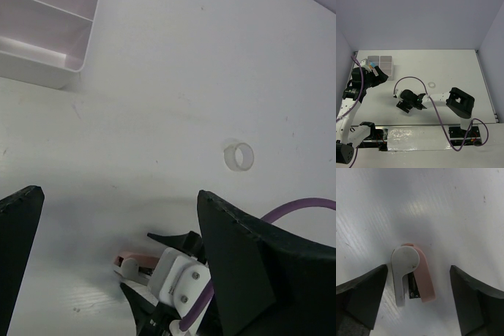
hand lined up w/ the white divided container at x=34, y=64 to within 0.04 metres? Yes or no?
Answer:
No
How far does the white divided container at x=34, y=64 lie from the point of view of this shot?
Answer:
0.283 metres
